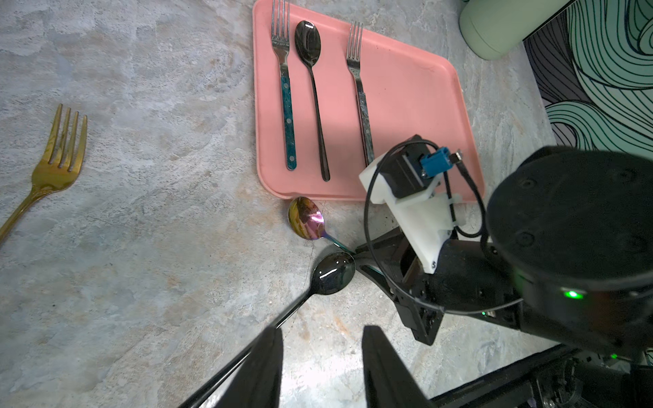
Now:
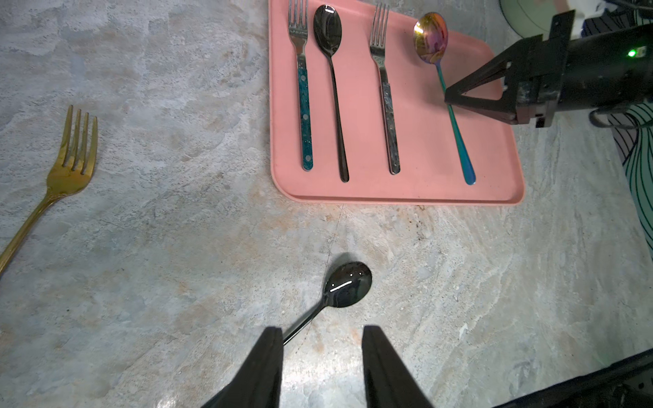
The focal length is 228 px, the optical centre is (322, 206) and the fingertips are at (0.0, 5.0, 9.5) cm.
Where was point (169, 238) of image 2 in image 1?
[158, 234]
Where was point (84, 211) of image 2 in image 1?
[71, 207]
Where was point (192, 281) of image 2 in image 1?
[181, 274]
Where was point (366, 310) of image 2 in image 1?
[348, 299]
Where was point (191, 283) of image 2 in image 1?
[181, 276]
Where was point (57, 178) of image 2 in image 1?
[43, 175]
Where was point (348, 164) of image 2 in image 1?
[329, 164]
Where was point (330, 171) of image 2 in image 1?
[312, 171]
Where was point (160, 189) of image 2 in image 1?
[148, 187]
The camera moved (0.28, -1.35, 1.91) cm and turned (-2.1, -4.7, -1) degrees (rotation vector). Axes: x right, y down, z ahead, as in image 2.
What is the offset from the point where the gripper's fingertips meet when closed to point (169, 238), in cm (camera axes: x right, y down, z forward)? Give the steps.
In image 1: (158, 234)
Lens distortion: small
Without the rotation = (158, 234) rotated by (2.1, 4.7, 1) degrees = (185, 222)
Disparity in x = 185 − 169 = 16 px
Pixels from centre = 185 − 322 = -137 px
Depth = (focal length × move right − pixels from centre × move ahead) ÷ disparity = (228 × 0.28 − (-137) × 1.91) ÷ 16 = (63.84 − (-261.67)) ÷ 16 = 325.51 ÷ 16 = 20.3 cm
Right of the camera ≈ -13.6 cm
Down from the camera ≈ 2.7 cm
Offset = (right, down, depth) − fingertips = (-13.6, 2.7, 20.3) − (0.0, 5.0, 9.5) = (-13.6, -2.3, 10.8) cm
If I closed now, would that point be between the fingertips? no
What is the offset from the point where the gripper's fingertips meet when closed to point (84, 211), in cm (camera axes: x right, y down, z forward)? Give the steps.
In image 1: (71, 207)
Lens distortion: small
Without the rotation = (71, 207) rotated by (2.1, 4.7, 1) degrees = (109, 195)
Disparity in x = 109 − 84 = 25 px
Pixels from centre = 109 − 322 = -213 px
Depth = (focal length × move right − pixels from centre × move ahead) ÷ disparity = (228 × 0.28 − (-213) × 1.91) ÷ 25 = (63.84 − (-406.83)) ÷ 25 = 470.67 ÷ 25 = 18.8 cm
Right of the camera = (x − centre x) × depth ÷ focal length = (84 − 322) × 18.8 ÷ 228 = -19.6 cm
Down from the camera = (y − centre y) × depth ÷ focal length = (211 − 206) × 18.8 ÷ 228 = 0.4 cm
Offset = (right, down, depth) − fingertips = (-19.6, 0.4, 18.8) − (0.0, 5.0, 9.5) = (-19.6, -4.6, 9.3) cm
If I closed now, would that point be between the fingertips? no
